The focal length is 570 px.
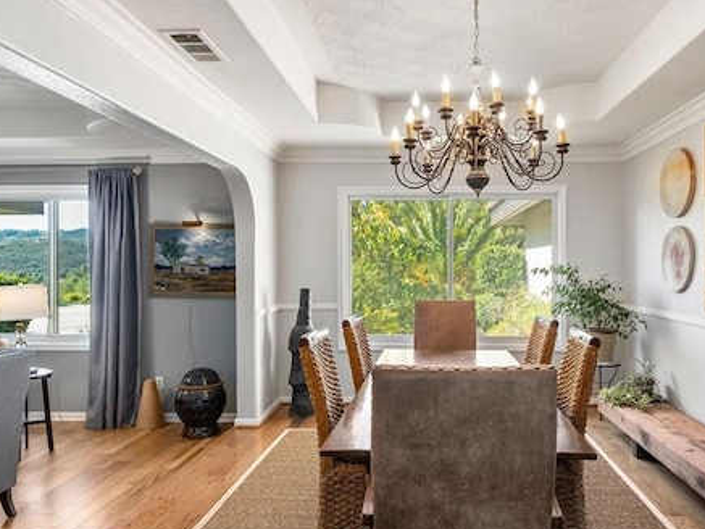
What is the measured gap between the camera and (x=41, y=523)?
3.06 meters

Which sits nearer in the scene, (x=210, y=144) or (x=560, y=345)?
(x=210, y=144)

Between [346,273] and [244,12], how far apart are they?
119 inches

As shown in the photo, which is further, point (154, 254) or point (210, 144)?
point (154, 254)

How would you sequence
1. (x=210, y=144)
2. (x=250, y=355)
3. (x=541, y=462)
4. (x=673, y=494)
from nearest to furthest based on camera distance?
(x=541, y=462), (x=673, y=494), (x=210, y=144), (x=250, y=355)

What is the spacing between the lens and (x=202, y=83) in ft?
11.3

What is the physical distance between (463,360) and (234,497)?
1.52 metres

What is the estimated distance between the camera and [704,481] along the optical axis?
2.58m

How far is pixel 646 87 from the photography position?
331 cm

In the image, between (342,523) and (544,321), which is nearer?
(342,523)

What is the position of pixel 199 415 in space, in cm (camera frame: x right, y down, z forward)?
(-116, 116, 449)

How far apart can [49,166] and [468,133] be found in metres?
4.14

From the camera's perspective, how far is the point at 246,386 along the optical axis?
472cm

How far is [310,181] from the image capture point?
536 cm

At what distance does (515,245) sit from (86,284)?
12.8 ft

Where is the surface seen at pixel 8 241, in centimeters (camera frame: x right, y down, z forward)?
(-306, -20, 549)

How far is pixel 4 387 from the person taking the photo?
3.08 meters

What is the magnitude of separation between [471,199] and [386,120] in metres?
1.20

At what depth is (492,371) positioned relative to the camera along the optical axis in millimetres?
1490

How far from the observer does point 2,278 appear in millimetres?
5465

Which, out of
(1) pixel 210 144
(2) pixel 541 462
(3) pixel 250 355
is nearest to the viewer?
(2) pixel 541 462

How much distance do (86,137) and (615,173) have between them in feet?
14.7

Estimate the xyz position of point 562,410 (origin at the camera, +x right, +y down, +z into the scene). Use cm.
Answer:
(97, 68, 252)
